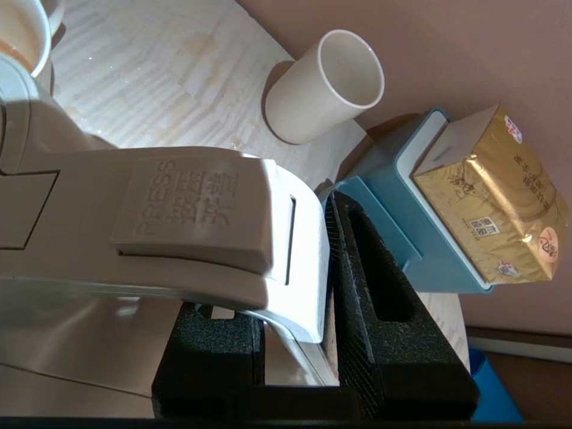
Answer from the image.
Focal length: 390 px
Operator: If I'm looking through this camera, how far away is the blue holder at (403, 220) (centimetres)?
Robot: 37.2cm
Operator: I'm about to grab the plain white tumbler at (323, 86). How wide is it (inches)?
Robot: 2.6in
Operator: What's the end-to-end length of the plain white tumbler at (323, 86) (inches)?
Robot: 4.7in
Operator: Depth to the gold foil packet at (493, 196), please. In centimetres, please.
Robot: 31.0cm
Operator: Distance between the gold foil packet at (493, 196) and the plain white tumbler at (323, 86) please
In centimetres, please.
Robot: 16.5cm
